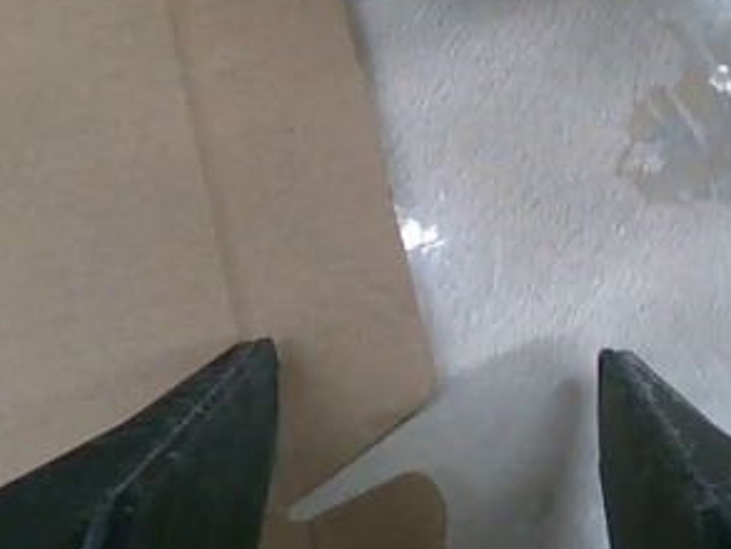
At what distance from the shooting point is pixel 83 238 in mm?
160

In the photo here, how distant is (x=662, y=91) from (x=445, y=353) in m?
0.060

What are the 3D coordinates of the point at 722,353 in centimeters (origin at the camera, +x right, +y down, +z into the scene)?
(6.0, 1.3, 16.0)

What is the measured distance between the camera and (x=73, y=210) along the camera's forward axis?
160mm

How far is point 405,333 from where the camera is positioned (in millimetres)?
159

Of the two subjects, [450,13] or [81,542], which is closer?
[81,542]

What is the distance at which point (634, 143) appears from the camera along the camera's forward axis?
16.5 centimetres

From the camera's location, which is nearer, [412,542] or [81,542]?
[81,542]

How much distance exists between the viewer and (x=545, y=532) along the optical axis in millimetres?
155

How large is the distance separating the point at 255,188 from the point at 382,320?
30 mm

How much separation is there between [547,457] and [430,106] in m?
0.062

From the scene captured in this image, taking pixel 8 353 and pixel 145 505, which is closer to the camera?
pixel 145 505

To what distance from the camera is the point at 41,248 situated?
15.9cm

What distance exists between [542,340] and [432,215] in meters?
0.027

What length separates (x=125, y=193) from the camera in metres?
0.161

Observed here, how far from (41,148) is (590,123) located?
91 millimetres

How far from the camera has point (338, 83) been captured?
165 millimetres

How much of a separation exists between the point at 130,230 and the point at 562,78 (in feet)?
0.251

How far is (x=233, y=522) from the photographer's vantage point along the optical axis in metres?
0.127

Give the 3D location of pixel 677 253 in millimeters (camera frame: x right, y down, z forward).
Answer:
(54, -4, 162)

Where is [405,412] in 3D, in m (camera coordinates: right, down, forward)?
(0.007, 0.022, 0.157)
